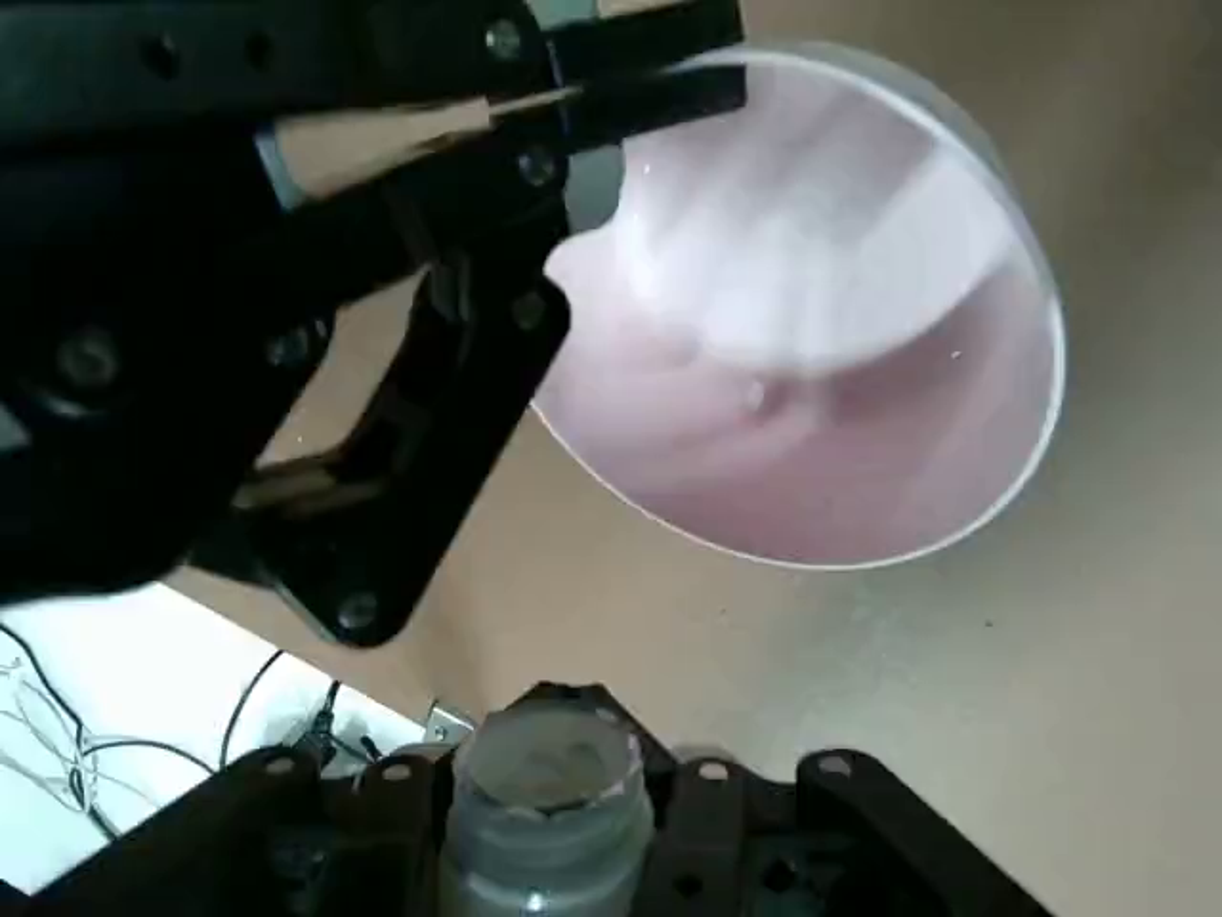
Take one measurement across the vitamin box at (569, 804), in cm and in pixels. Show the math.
Actual size ≈ 2.6 cm
Opposite edges: (453, 804), (650, 804)
Size in the image = 650 − 453 = 197 px
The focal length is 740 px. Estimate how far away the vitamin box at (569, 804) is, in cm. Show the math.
Distance from the camera = focal length × actual size ÷ size in the image = 740 × 2.6 ÷ 197 = 9.8 cm
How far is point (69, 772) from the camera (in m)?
0.780
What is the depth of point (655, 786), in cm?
10.6
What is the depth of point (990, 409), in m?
0.160
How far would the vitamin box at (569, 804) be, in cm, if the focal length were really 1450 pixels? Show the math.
Distance from the camera = focal length × actual size ÷ size in the image = 1450 × 2.6 ÷ 197 = 19.1 cm
